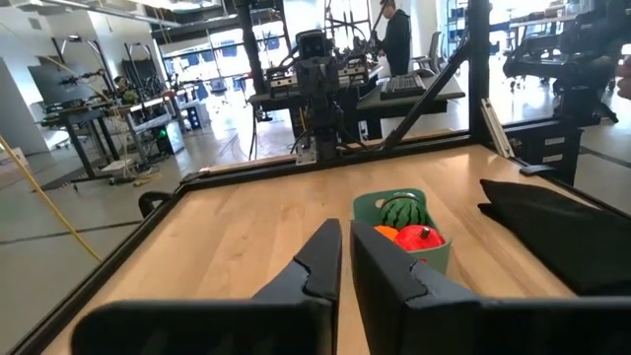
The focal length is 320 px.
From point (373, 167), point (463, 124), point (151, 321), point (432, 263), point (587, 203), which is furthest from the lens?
point (463, 124)

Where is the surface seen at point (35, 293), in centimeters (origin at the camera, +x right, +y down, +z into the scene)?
(-163.2, 64.7, 182.3)

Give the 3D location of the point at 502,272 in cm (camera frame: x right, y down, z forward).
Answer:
(20.4, 10.1, 35.0)

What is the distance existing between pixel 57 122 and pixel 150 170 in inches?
42.11

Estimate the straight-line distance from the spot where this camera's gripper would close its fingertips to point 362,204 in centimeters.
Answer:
35.1

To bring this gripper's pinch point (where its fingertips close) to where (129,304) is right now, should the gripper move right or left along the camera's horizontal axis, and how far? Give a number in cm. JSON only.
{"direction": "left", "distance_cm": 3.1}

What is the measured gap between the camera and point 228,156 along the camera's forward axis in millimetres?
3505

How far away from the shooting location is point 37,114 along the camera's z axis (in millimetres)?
4367

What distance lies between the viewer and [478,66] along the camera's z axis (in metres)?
0.69

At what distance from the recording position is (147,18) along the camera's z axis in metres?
4.25

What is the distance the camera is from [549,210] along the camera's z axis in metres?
0.42

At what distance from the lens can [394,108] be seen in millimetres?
1048

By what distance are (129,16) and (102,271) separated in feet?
16.03

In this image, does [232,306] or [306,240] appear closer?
[232,306]

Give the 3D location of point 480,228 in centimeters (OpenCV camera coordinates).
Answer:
(22.1, 6.4, 43.3)

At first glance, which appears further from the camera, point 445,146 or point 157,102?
point 157,102

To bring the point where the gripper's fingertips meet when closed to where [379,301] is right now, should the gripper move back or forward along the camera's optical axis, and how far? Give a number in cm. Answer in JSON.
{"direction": "back", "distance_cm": 3.6}

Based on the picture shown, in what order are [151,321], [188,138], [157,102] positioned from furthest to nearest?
[188,138], [157,102], [151,321]

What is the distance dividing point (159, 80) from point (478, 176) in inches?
175.23

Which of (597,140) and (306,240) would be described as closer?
(306,240)

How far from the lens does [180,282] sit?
0.43m

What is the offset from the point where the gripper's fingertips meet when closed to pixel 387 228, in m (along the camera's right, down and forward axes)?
(0.078, 0.041, 0.294)

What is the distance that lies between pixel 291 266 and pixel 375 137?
3.545 feet

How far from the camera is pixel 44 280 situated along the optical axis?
192.8 cm

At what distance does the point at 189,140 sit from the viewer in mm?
4602

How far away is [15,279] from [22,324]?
0.59m

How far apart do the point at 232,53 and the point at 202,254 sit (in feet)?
14.49
